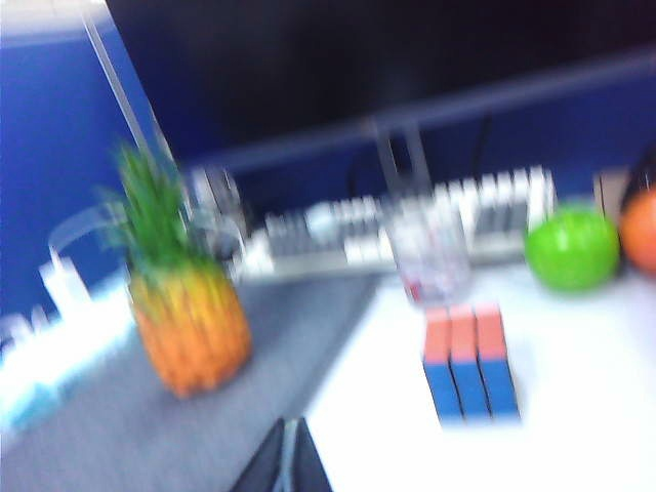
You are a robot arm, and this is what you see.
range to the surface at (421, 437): 14 in.
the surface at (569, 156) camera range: 24 in.
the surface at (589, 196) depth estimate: 25 in.
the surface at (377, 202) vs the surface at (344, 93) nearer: The surface at (344, 93).
